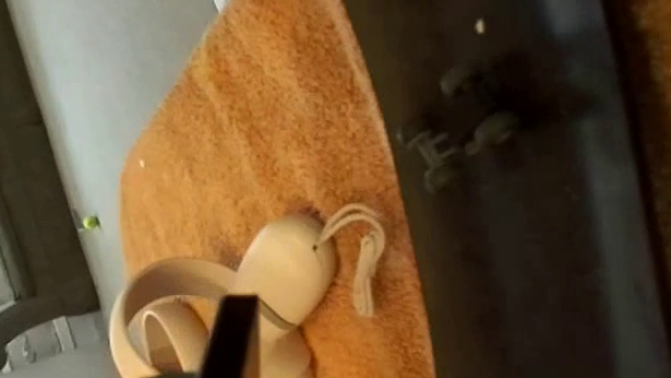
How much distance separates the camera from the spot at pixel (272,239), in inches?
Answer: 14.5 in
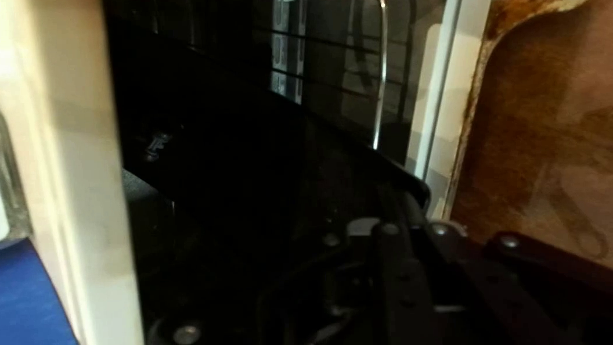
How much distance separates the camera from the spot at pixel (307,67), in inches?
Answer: 10.8 in
